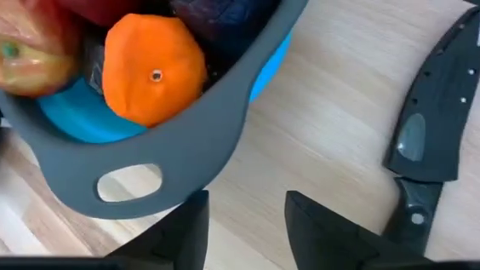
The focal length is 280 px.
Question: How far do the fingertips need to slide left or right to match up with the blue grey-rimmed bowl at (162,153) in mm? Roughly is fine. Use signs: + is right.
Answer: -33

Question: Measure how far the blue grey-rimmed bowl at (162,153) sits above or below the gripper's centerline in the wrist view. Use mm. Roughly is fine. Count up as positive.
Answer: +19

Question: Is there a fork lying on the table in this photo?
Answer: No, there is no fork to be seen on the table.

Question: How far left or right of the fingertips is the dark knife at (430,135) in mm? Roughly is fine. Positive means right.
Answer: +105

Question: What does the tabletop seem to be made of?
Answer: It seems to be made of light-coloured wood or a wood-look material.

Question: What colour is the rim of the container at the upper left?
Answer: Dark grey

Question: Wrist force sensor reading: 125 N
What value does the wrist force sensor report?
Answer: The wrist force sensor reports 125 N.

